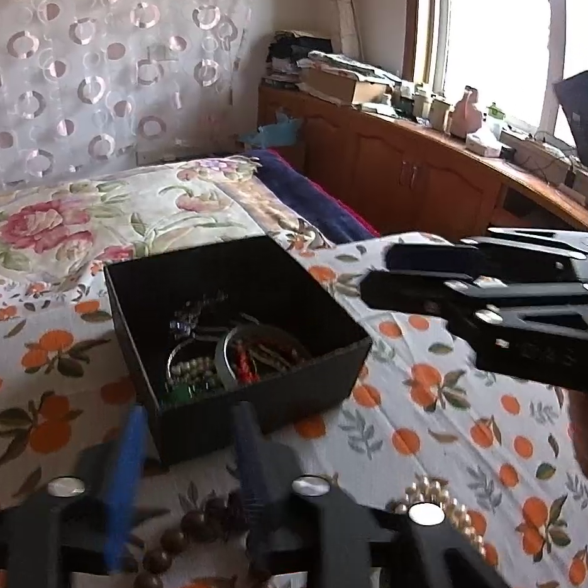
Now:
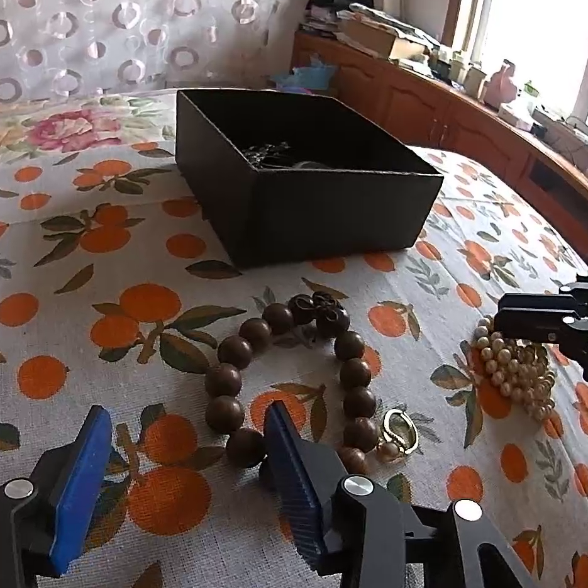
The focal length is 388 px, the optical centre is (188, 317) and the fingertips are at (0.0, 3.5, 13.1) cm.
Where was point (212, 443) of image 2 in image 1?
out of view
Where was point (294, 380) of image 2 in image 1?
[210, 572]
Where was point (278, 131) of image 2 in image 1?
[214, 281]
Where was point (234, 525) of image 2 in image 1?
out of view
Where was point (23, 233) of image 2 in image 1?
out of view
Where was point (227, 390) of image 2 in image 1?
out of view
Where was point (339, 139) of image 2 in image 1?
[275, 287]
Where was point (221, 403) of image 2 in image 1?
out of view
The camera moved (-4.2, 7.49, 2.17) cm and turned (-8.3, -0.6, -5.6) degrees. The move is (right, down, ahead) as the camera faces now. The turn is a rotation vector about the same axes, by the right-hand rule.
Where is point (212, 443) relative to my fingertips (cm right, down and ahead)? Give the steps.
Same point in image 1: out of view, so can't triangulate
Depth by eye ≈ 13.3 cm
Right of the camera ≈ 0.9 cm
Down from the camera ≈ 4.5 cm
From the fingertips = (right, down, depth) − fingertips = (0.9, 4.5, 13.3) − (0.0, 3.5, 13.1) = (0.9, 1.0, 0.2) cm
Between the fingers? maybe
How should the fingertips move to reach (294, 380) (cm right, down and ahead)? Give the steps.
Same point in image 1: (210, 572)
Lens distortion: too large to triangulate
Depth by eye ≈ 15.2 cm
Right of the camera ≈ 4.3 cm
Down from the camera ≈ 2.5 cm
From the fingertips = (right, down, depth) − fingertips = (4.3, 2.5, 15.2) − (0.0, 3.5, 13.1) = (4.3, -1.0, 2.1) cm
Between the fingers? no
